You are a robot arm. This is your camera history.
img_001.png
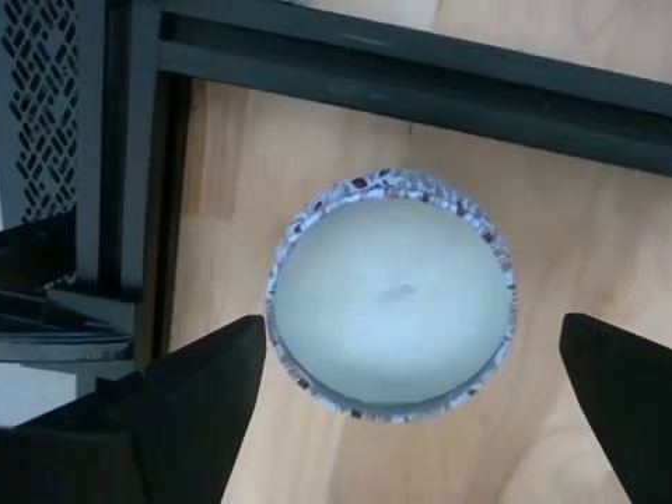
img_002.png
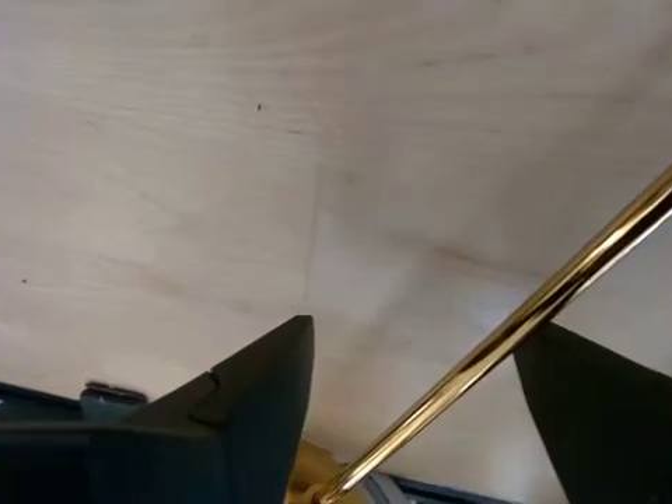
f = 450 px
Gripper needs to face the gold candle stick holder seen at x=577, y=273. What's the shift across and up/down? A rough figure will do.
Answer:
In the wrist camera view, aligning the jaws with the gold candle stick holder seen at x=577, y=273 takes a move of 31mm to the right and 21mm up.
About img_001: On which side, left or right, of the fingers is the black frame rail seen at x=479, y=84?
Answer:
The side of the gripper that the black frame rail seen at x=479, y=84 is on is the right.
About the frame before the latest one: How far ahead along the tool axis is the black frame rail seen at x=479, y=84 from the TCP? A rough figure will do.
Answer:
Counting only the direction the gripper points, the black frame rail seen at x=479, y=84 is ahead of the jaw tips by 24mm.
